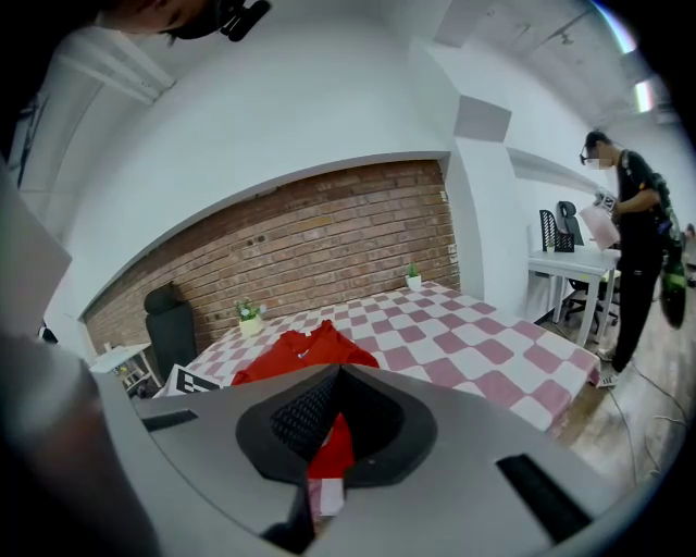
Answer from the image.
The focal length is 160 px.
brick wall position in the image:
(325,251)
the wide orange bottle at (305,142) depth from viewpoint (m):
Not found.
